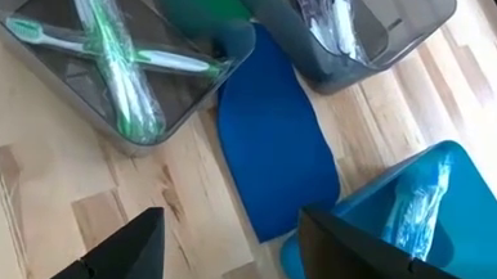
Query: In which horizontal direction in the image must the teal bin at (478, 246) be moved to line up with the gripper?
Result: left
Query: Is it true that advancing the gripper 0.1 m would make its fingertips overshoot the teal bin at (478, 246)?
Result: no
